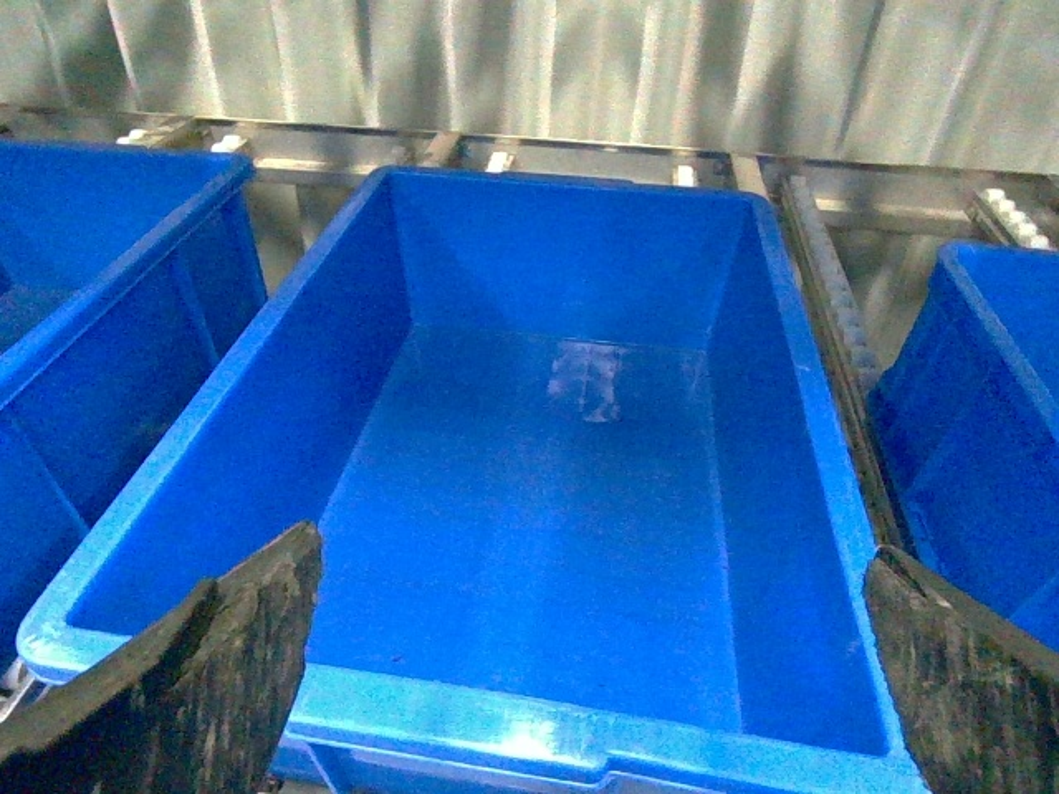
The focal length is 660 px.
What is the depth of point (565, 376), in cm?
65.5
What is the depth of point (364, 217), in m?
0.576
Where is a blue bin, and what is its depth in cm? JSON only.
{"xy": [538, 397], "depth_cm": 63.0}
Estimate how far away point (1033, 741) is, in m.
0.072
